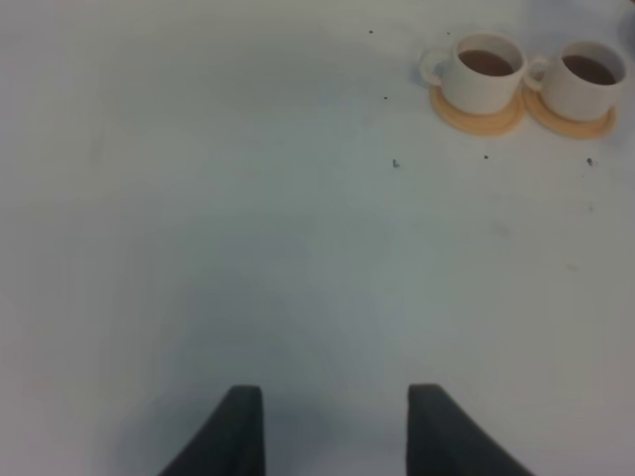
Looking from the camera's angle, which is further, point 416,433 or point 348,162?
point 348,162

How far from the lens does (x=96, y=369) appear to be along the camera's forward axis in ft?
1.08

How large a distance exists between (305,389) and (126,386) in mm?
92

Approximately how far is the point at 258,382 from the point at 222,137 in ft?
0.61

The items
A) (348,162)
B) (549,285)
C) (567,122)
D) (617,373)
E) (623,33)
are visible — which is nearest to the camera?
(617,373)

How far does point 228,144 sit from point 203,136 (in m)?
0.02

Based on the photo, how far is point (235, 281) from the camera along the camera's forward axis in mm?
370

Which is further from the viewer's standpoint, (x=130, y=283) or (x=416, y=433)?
(x=130, y=283)

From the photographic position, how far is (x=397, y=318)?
36.4 centimetres

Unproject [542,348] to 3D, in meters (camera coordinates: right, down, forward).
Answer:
(0.130, 0.064, 0.361)

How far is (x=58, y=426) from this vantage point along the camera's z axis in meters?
0.31

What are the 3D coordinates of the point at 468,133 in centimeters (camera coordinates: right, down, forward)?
(11.2, -7.7, 46.6)

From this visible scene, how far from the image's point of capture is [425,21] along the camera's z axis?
547 millimetres

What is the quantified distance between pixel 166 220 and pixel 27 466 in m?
0.16

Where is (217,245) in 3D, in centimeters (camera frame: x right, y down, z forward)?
(-6.1, 0.4, 38.4)

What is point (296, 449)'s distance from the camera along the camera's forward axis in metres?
0.31

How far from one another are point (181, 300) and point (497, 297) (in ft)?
0.62

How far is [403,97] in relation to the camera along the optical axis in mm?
484

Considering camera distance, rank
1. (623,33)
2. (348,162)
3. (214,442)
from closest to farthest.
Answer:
(214,442)
(348,162)
(623,33)

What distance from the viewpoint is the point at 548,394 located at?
0.34 m

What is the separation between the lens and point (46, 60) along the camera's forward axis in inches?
18.56

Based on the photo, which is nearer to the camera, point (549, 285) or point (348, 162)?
point (549, 285)

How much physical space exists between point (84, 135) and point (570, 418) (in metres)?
0.35
